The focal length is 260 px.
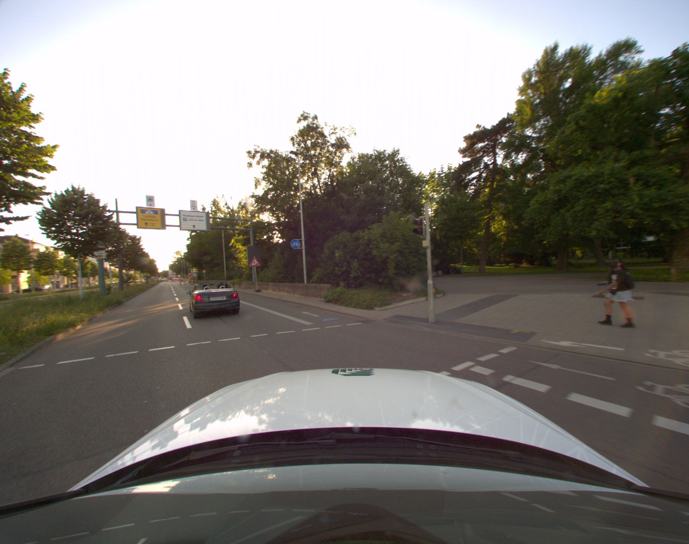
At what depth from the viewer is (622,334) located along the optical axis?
5.42 metres

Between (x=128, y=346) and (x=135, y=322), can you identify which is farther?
(x=135, y=322)

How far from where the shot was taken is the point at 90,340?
710cm

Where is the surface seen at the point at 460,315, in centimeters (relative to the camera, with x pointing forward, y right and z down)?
(828, 356, 143)

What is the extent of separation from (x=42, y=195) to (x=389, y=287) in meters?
12.8

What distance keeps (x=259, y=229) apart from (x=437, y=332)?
22.4 m

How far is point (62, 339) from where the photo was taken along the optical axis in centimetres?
722

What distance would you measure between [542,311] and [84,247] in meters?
22.5

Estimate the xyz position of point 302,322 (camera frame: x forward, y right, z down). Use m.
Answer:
(8.50, -1.53, 1.71)

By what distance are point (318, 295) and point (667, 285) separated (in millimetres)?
16351

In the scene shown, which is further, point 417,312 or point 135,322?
point 135,322

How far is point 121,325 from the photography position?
9.21 metres

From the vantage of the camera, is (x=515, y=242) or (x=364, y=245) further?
(x=515, y=242)

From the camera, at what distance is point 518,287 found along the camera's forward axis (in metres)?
14.4

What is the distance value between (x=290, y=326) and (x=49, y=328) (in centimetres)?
682

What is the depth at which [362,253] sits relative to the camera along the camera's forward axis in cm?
1268

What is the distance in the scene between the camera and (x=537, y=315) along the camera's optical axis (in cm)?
750

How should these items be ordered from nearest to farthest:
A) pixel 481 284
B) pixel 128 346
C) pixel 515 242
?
1. pixel 128 346
2. pixel 481 284
3. pixel 515 242

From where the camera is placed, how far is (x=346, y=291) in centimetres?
1218

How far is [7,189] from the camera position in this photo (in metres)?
6.66

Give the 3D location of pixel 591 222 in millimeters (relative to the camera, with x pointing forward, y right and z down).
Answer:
(14414, 13516, -2637)

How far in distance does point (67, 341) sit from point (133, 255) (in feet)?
103

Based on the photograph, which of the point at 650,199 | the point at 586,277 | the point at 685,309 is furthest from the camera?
the point at 586,277
